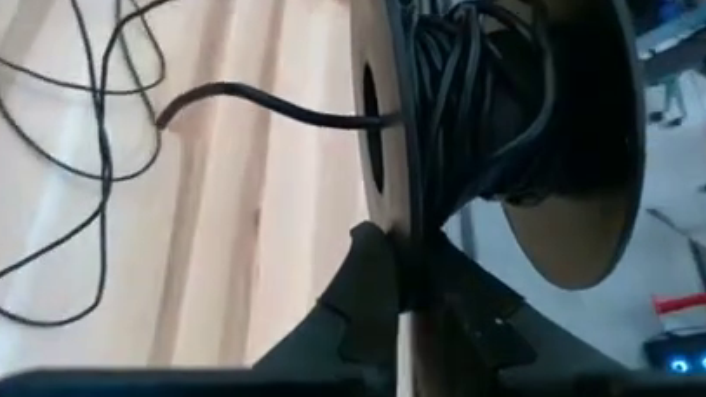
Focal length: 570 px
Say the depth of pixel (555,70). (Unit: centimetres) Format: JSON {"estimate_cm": 10.9}
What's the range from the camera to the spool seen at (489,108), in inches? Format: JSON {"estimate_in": 4.2}
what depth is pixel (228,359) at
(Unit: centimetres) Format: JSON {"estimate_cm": 33.2}
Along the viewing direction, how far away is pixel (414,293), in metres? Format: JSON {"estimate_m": 0.091}
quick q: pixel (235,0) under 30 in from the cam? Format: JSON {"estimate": true}
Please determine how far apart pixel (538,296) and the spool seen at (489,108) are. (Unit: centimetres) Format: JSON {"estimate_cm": 208.2}
